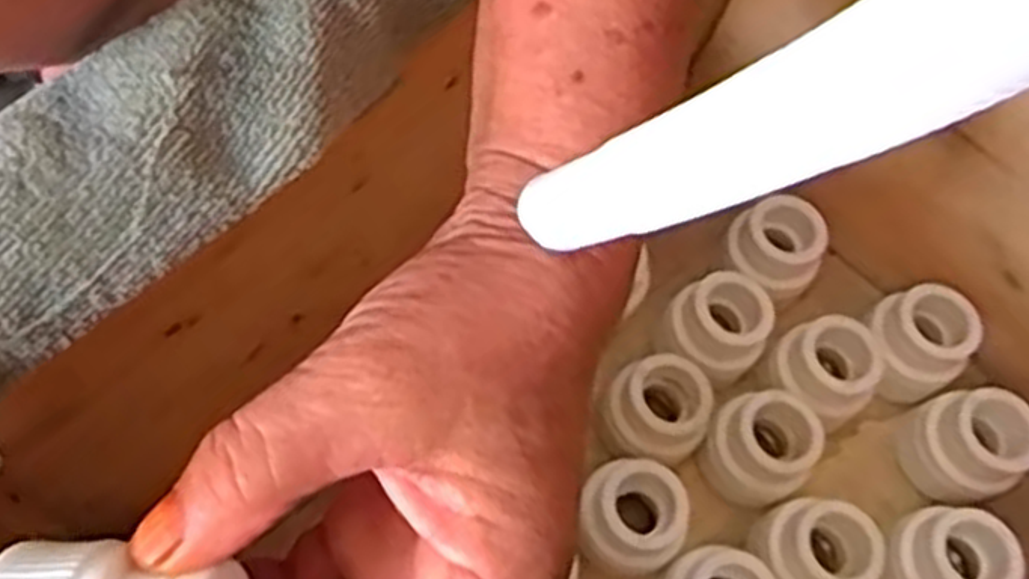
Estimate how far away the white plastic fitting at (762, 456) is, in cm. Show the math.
Edge pixels: (702, 449), (824, 449)
Actual size ~ 5.1 cm
Apparent size = 824 - 702 = 122 px
Focal length ~ 1060 px
Distance from the camera = focal length * actual size / apparent size = 1060 * 5.1 / 122 = 44.3 cm
